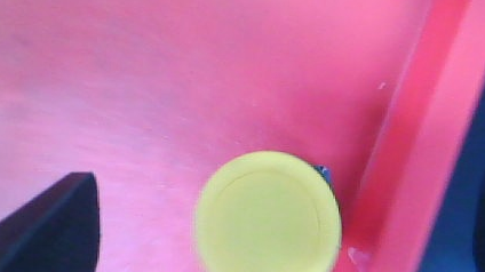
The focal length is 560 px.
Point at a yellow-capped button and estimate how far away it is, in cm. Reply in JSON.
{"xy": [268, 215], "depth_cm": 14.4}
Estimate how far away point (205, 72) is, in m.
0.235
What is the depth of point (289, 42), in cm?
23.5
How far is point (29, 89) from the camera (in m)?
0.238
